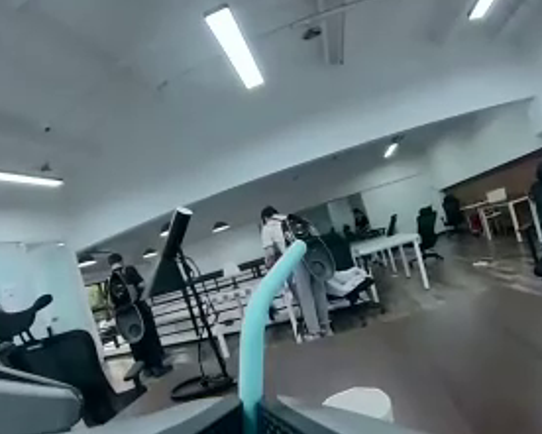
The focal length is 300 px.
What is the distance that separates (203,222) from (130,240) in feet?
5.108

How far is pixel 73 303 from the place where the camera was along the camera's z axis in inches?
173.82

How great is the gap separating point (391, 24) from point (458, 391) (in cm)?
426.8

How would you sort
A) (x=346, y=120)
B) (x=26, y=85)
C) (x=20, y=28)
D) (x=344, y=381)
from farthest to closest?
(x=346, y=120) > (x=26, y=85) > (x=20, y=28) > (x=344, y=381)

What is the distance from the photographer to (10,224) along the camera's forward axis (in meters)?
3.740

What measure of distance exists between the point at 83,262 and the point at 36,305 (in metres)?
4.671

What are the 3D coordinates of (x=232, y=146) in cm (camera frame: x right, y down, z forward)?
(-55.1, -103.7, 430.1)

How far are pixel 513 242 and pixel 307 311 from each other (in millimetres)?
4009

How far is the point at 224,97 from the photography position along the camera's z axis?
14.069ft

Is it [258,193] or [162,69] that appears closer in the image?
[162,69]

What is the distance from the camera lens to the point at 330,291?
10.205ft

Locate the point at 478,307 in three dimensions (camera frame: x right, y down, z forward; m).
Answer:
(0.579, 0.236, 0.710)

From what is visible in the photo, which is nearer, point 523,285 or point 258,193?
point 523,285

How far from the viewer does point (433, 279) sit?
12.678 feet

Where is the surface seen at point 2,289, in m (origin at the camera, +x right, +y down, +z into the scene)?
(-3.823, 0.933, 3.252)

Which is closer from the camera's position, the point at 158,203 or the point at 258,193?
the point at 158,203

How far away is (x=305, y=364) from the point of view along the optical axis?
729mm

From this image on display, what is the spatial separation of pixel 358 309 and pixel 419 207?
3062mm

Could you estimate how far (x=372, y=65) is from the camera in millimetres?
3979

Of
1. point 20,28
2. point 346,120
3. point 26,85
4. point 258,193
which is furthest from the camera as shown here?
point 258,193

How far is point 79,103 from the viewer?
3.386 meters

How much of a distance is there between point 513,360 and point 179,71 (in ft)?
13.366

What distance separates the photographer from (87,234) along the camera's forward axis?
474.4cm
